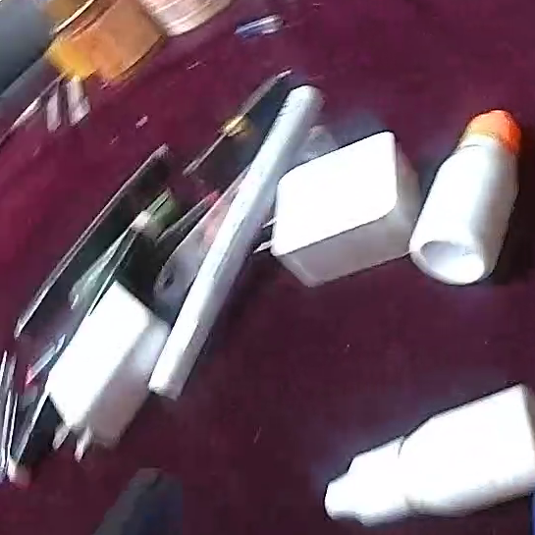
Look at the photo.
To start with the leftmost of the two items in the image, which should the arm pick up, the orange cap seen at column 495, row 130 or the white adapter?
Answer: the white adapter
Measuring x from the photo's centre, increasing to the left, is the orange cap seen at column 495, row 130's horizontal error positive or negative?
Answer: negative
